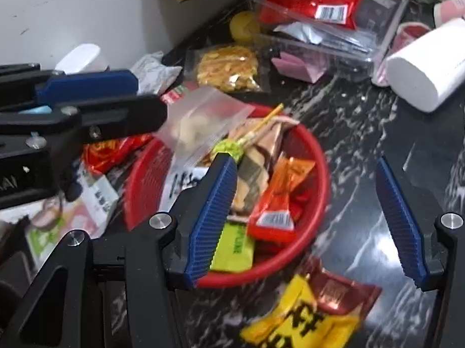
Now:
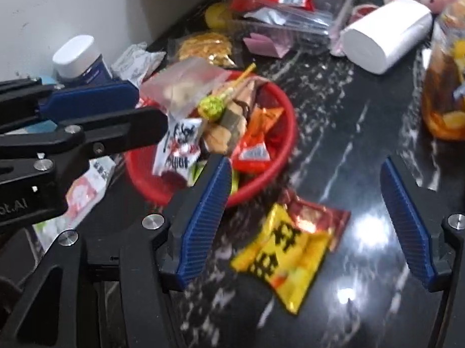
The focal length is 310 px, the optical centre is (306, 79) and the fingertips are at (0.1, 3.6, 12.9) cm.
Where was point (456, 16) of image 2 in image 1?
out of view
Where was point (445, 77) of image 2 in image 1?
out of view
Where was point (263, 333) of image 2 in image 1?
out of view
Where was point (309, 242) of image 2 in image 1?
[332, 328]
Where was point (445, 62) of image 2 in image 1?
out of view
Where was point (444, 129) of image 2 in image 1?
out of view
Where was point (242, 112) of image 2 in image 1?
[264, 163]
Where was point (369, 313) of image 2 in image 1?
out of view
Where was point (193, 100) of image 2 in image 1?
[206, 142]
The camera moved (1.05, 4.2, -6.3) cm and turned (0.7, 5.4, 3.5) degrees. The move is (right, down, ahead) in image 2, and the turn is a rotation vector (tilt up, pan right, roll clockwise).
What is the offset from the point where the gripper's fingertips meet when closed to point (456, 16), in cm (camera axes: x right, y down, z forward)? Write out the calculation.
Same point in image 1: out of view, so can't triangulate
Estimated depth ~ 25.6 cm
Right of the camera ~ 13.8 cm
Down from the camera ~ -5.7 cm
Offset = (right, down, depth) - fingertips = (13.8, -5.7, 25.6) - (0.1, 3.6, 12.9) = (13.7, -9.3, 12.7) cm
Would closing now pinch that exact spot? no
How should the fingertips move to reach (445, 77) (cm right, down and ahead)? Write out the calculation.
Same point in image 1: out of view, so can't triangulate
Estimated depth ~ 27.5 cm
Right of the camera ~ 13.2 cm
Down from the camera ~ -0.1 cm
Offset = (right, down, depth) - fingertips = (13.2, -0.1, 27.5) - (0.1, 3.6, 12.9) = (13.1, -3.7, 14.6) cm
Would closing now pinch that exact spot? no
